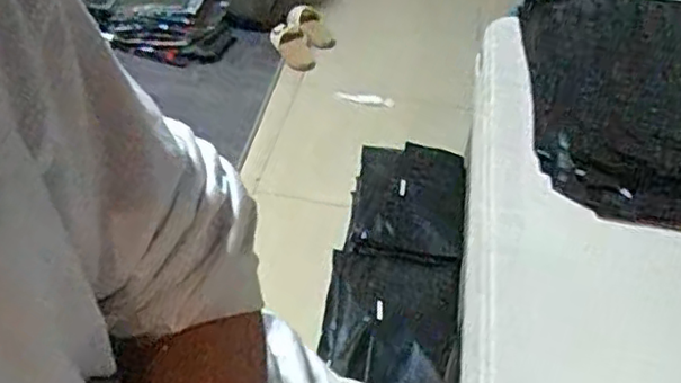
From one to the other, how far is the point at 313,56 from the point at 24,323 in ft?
6.595

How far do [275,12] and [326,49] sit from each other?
1.294 feet

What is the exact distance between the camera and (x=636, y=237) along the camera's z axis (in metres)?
0.517

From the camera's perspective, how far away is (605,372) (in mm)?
496

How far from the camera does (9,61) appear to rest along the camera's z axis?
0.748 feet

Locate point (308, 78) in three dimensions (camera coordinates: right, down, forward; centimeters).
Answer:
(-9.4, -33.7, 216.5)

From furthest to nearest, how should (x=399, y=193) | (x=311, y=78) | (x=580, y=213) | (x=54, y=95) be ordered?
(x=311, y=78) → (x=399, y=193) → (x=580, y=213) → (x=54, y=95)

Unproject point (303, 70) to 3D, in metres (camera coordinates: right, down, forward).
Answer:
(-0.111, -0.361, 2.174)

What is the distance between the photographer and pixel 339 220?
1.654 m

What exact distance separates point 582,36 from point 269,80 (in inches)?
63.82

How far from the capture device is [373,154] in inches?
59.06

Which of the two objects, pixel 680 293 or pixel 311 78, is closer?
pixel 680 293

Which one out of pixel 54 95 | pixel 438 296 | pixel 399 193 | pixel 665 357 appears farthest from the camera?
pixel 399 193

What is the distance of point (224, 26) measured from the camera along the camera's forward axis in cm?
229.6

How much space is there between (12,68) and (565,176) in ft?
1.408

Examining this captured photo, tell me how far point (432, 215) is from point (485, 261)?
2.749 feet

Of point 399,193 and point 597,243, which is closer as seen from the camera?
point 597,243

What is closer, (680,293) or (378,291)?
(680,293)

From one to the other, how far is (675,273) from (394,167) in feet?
3.172

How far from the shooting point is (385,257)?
1.298 metres

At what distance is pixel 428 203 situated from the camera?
1.365 meters

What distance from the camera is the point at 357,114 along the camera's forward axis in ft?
6.962

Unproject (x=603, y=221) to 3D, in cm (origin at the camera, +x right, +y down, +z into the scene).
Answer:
(18.9, 2.1, 52.7)
